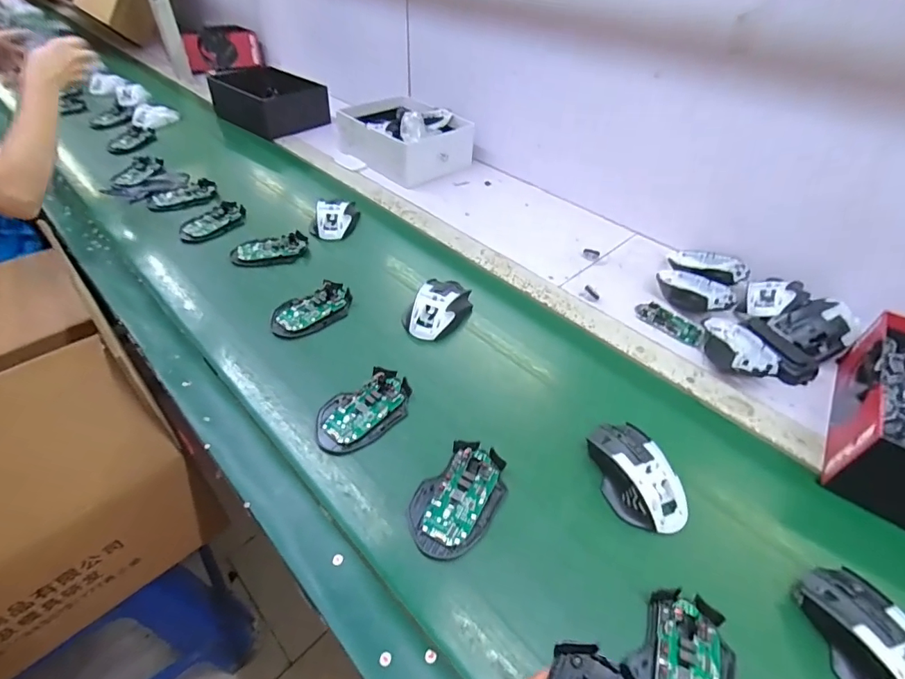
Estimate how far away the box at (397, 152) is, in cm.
97.4
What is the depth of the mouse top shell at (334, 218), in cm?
76.4
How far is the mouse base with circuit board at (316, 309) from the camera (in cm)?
61.1
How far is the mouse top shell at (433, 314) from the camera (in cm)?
61.5
